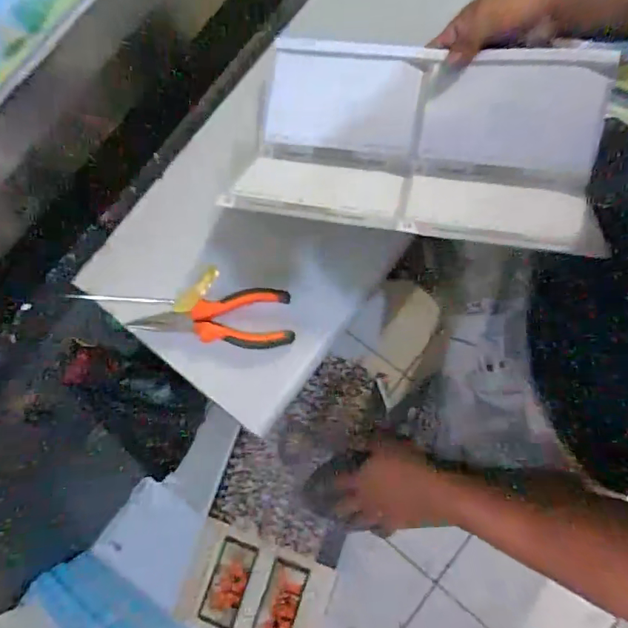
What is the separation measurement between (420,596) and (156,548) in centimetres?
57.3

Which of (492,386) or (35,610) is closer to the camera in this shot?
(492,386)

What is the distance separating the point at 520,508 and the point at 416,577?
2.221ft

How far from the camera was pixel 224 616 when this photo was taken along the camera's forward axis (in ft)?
3.375

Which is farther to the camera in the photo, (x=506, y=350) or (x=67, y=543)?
(x=67, y=543)

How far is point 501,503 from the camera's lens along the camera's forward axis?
1.550 feet

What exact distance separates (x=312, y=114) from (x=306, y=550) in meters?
0.923

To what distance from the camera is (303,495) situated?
1066mm

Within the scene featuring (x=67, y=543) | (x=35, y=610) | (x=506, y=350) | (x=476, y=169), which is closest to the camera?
(x=476, y=169)

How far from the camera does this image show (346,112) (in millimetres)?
461

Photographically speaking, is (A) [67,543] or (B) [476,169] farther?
(A) [67,543]

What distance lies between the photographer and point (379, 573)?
1.037m

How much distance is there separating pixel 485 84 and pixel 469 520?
41.5 centimetres

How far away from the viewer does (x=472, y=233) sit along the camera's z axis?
37.0 centimetres

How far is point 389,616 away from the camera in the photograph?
102.7 cm

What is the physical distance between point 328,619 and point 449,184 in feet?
3.192

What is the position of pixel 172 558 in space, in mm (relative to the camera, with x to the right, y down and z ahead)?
(-306, 525, 1041)

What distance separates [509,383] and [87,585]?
93.7cm

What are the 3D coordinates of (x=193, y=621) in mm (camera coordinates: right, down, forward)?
(-254, 645, 1017)

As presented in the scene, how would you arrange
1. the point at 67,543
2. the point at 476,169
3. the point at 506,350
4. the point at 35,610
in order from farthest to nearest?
1. the point at 67,543
2. the point at 35,610
3. the point at 506,350
4. the point at 476,169

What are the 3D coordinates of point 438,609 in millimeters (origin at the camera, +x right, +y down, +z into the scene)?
(261, 620, 1021)

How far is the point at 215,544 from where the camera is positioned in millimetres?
1053

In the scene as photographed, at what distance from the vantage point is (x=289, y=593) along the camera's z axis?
1.037 metres
